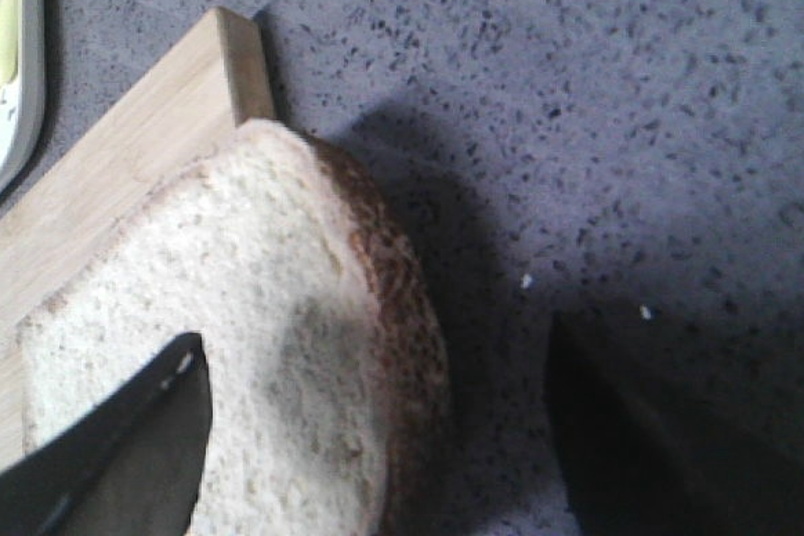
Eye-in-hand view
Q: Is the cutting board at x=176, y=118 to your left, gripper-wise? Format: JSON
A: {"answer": true}
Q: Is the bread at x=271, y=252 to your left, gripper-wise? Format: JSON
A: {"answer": true}
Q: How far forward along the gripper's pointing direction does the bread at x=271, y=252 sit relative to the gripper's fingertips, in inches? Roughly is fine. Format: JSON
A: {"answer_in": 1}
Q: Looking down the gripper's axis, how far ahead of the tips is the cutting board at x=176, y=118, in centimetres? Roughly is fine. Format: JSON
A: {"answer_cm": 11}
